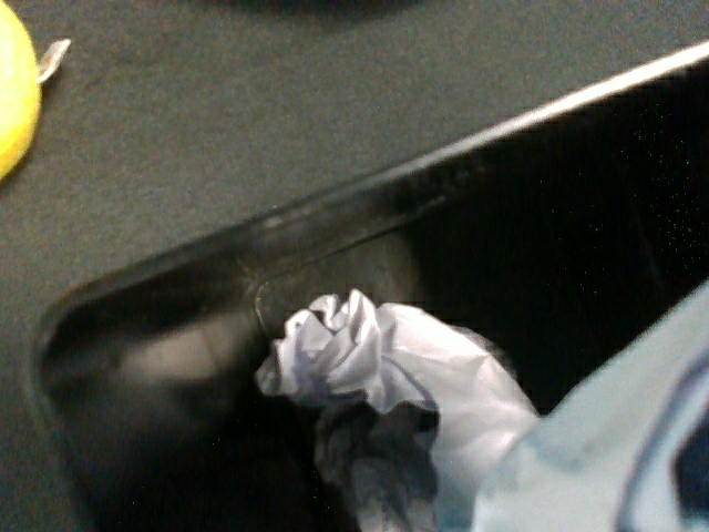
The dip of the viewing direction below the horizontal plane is 89 degrees.
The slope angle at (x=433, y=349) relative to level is 55 degrees.
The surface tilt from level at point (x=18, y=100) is 80 degrees.
